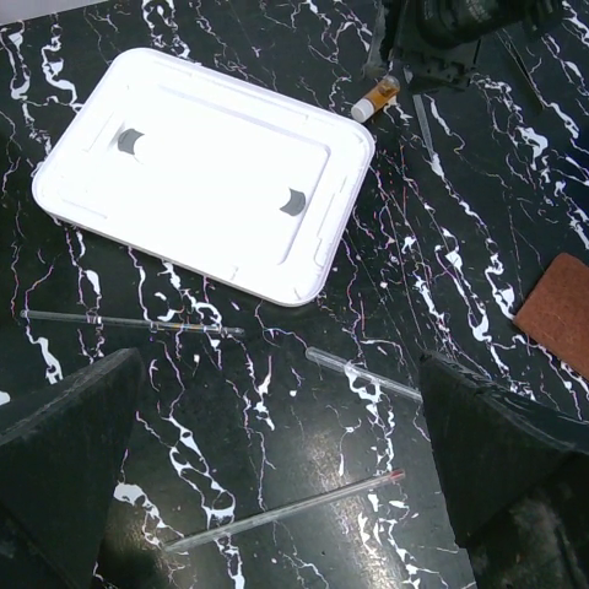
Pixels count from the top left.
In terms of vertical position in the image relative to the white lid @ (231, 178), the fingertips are further down.
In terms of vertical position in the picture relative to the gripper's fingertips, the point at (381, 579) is further down.
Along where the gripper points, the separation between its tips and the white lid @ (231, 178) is 32.3 cm.
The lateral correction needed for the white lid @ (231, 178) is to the left.
